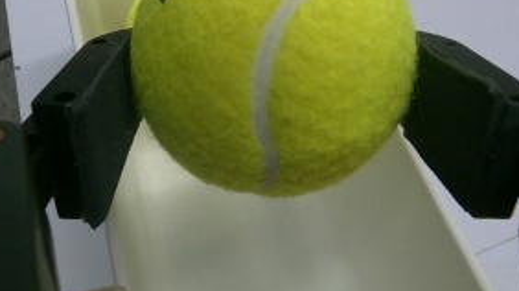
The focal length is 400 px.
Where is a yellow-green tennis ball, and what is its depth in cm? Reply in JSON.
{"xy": [273, 35], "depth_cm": 7.5}
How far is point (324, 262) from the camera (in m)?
0.194
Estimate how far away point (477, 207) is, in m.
0.082
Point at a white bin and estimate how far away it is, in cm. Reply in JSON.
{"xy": [350, 249], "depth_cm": 18.2}
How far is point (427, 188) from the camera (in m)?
0.120
